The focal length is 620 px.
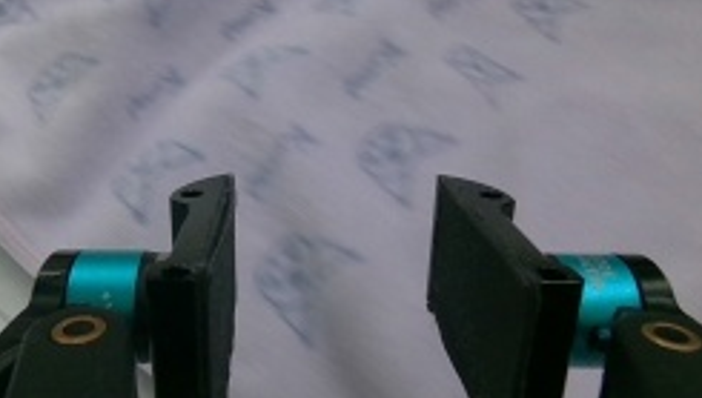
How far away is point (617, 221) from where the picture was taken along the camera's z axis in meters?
0.204

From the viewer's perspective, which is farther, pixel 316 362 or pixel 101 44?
pixel 101 44

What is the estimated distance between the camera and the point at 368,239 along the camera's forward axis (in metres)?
0.191

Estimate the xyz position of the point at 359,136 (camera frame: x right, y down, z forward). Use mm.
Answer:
(2, -22, 216)

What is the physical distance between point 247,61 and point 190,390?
0.176 meters

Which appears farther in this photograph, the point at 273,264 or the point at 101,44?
the point at 101,44

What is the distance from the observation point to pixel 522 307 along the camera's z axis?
0.252ft

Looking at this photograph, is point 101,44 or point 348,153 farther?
point 101,44

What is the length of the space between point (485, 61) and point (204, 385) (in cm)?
19.6

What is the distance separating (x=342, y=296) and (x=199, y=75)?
0.337ft

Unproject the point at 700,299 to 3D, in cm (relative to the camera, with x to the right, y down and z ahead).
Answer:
(9.9, 2.9, 19.1)

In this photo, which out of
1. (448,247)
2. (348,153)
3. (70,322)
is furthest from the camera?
(348,153)

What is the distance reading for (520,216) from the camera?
0.662 feet

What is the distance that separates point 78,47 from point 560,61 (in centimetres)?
18.5

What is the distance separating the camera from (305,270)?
0.183 metres

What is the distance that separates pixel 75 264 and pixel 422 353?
11.3 centimetres

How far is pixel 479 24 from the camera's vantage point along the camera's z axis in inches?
10.08

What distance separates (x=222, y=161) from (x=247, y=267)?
4.1cm

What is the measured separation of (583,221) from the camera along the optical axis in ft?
0.665

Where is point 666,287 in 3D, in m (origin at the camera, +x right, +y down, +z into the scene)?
(0.040, 0.011, 0.085)

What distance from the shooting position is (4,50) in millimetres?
225

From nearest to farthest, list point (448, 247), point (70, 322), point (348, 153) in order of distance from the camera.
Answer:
point (70, 322) < point (448, 247) < point (348, 153)

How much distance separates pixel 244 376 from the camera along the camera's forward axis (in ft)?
0.531
